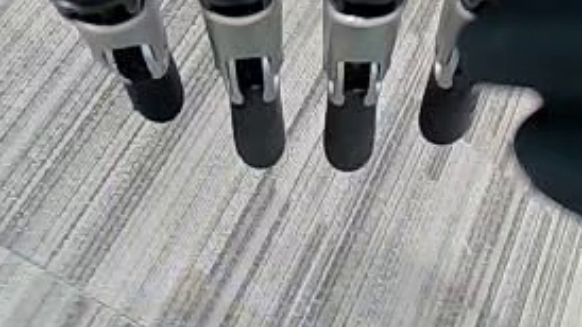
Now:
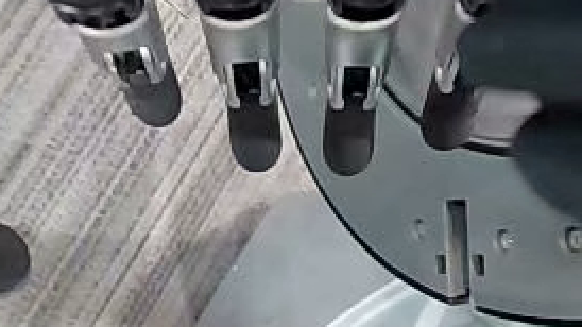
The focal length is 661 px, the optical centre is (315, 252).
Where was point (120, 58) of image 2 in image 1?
on the gripper
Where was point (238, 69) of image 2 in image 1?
on the gripper
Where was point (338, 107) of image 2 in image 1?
on the gripper
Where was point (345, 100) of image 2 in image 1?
on the gripper
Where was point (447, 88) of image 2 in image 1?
on the gripper
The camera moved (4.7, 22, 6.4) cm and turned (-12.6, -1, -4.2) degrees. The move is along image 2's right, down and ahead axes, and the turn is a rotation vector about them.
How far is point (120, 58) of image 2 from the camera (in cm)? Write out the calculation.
In image 1: it moves with the camera, so can't triangulate
Depth ≈ 14.1 cm
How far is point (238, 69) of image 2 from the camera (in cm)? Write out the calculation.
In image 1: it moves with the camera, so can't triangulate
Depth ≈ 15.4 cm
